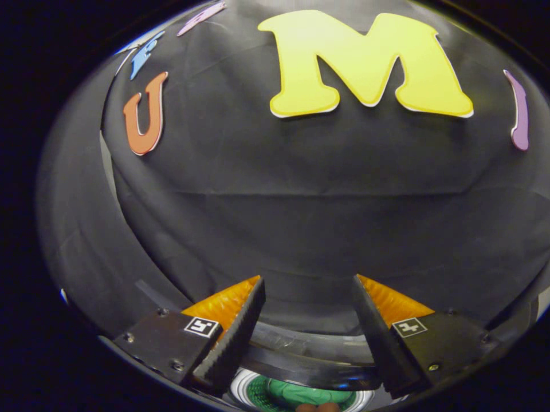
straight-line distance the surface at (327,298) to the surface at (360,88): 661 mm
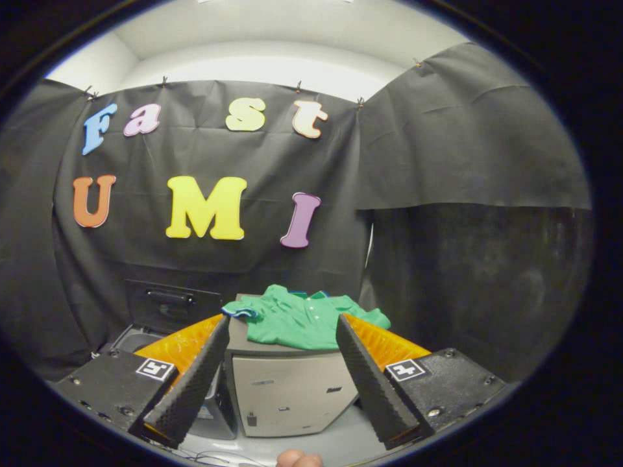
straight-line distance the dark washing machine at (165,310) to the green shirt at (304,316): 479 mm
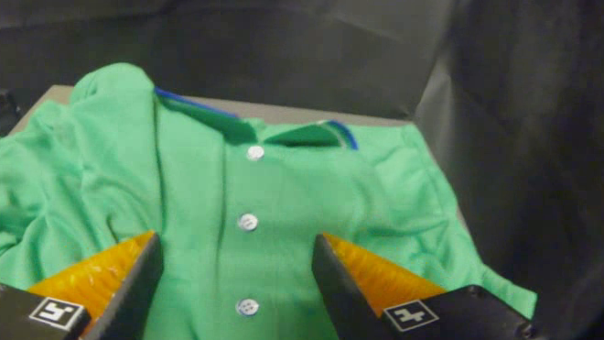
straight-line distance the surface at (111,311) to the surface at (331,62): 559 mm
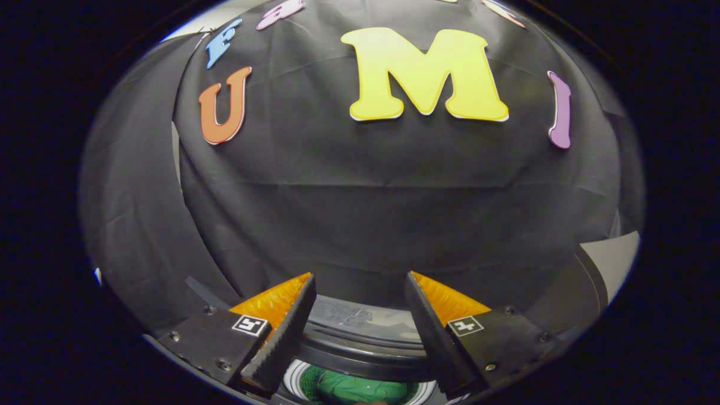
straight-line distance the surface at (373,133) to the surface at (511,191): 368 mm
